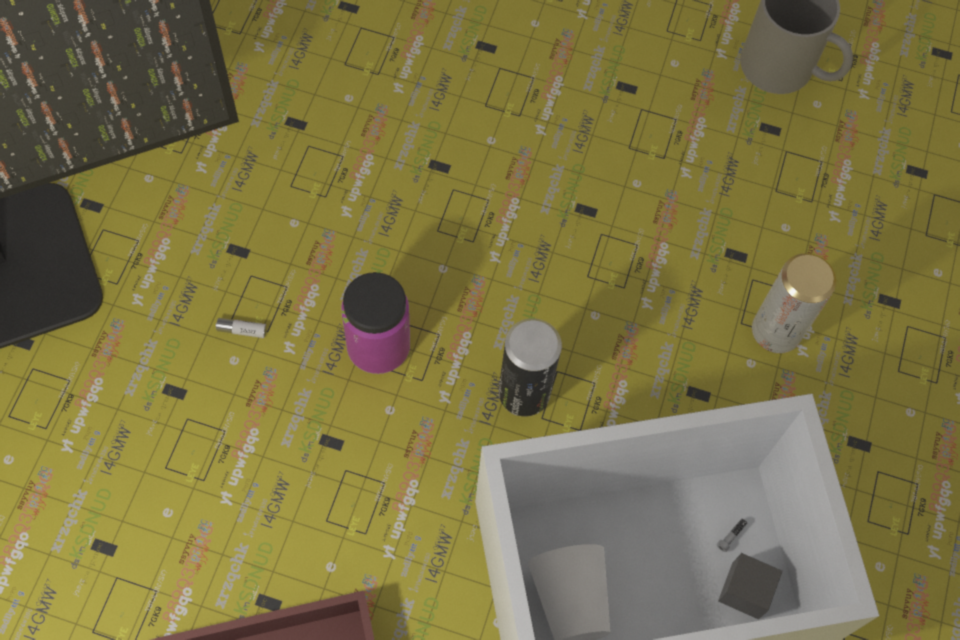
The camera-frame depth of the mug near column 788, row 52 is 4.7ft.
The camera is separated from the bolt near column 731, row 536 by 4.2ft.
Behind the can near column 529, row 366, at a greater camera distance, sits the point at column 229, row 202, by 0.7ft.
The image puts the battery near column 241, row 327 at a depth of 4.4ft.
